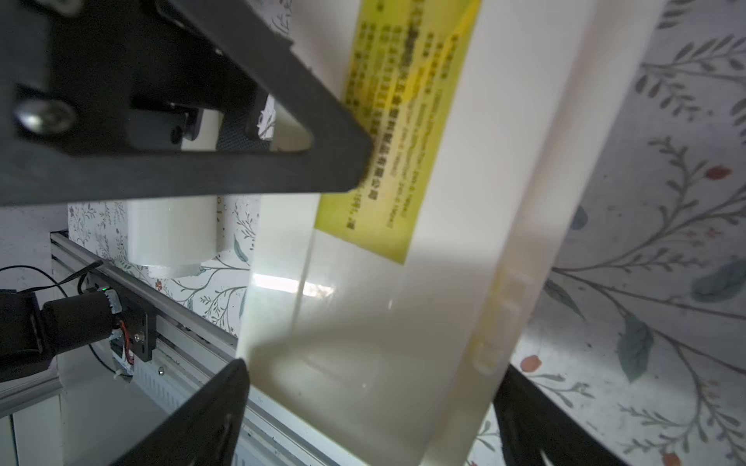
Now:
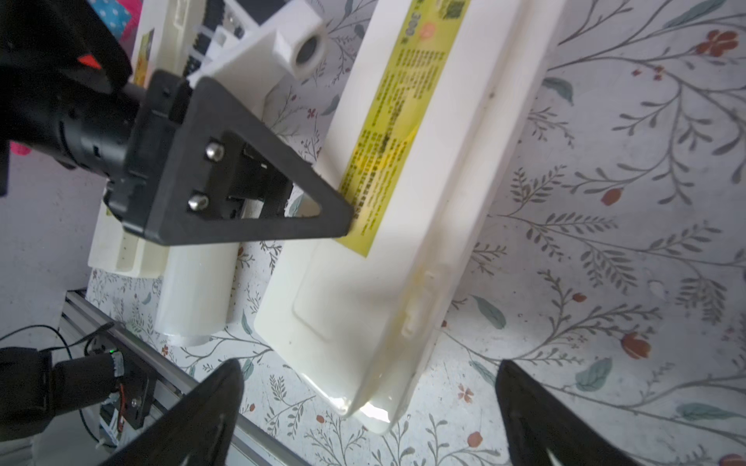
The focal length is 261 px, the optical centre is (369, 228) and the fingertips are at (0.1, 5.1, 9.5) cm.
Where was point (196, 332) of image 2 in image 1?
[181, 261]
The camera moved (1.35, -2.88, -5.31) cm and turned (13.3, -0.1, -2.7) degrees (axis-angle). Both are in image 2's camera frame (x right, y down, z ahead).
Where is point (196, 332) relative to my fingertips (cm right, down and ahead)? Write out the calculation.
Match in image 1: (181, 261)
Lens distortion: small
With the camera's turn undone = (181, 261) rotated by (-13.3, 0.1, 2.7) degrees = (169, 316)
Parallax in x = 169 - 196 = -27 px
Pixels from centre = 169 - 369 = -200 px
Depth = (focal length · move right - pixels from centre · move ahead) / parallax = (261 · 1.35 - (-200) · (-5.31)) / (-27) = (352.35 - 1062) / (-27) = -709.65 / (-27) = 26.3 cm
Right of the camera ≈ -17.5 cm
Down from the camera ≈ 9.7 cm
Offset = (right, down, depth) - fingertips = (-17.5, 9.7, 26.3) - (0.1, 5.1, 9.5) = (-17.6, 4.6, 16.8) cm
Would the fingertips close on that exact spot? no
